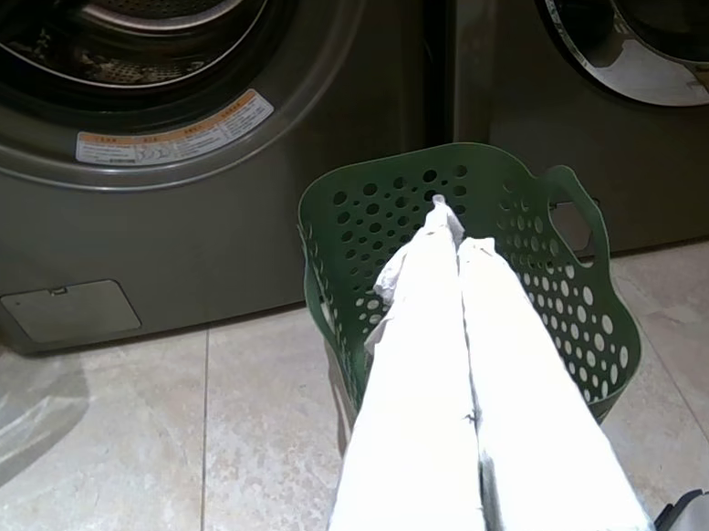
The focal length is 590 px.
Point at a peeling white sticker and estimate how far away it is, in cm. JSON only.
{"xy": [192, 140], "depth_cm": 74.3}
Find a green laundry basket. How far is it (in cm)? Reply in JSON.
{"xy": [366, 204], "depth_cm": 76.1}
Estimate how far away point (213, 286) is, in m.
0.887
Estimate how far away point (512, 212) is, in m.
0.753
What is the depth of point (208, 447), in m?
0.813
